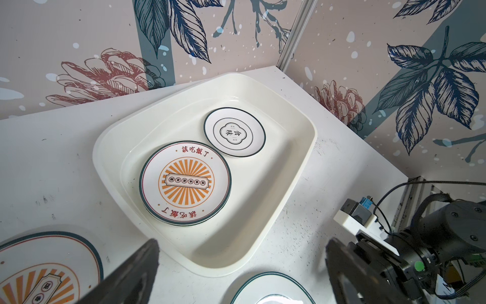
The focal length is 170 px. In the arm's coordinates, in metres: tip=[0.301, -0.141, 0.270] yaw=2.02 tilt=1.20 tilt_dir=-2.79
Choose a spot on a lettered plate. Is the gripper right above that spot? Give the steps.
Lettered plate: pixel (184, 175)
Spot straight below the gripper: (202, 289)
Gap right in the picture ≈ -0.065 m
Gap up in the picture ≈ 0.179 m
Picture right, in the arm's axes = (cos(yaw), sin(yaw)) = (cos(2.02), sin(2.02)) = (-0.434, 0.901)
Picture up, in the arm's axes = (-sin(yaw), cos(yaw)) = (-0.901, -0.434)
Move = gap right * picture right + gap up * picture up = -0.065 * (-0.434, 0.901) + 0.179 * (-0.901, -0.434) = (-0.133, -0.136) m
Target = tip + move = (0.301, -0.141) + (-0.133, -0.136) = (0.168, -0.277) m
Distance to move = sqrt((-0.133)^2 + (-0.136)^2) = 0.190 m
Lined up (within 0.02 m)? 0.190 >= 0.02, so no
